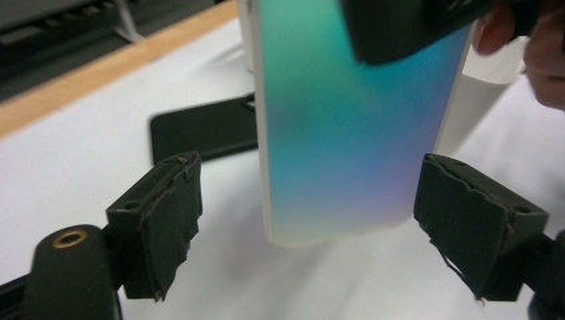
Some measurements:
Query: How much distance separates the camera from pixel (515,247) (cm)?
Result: That's 6.4 cm.
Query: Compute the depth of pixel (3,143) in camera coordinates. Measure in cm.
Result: It's roughly 28.9 cm from the lens.
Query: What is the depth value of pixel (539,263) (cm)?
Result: About 6.2 cm.
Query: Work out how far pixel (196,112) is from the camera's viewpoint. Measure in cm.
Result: Its depth is about 30.8 cm.
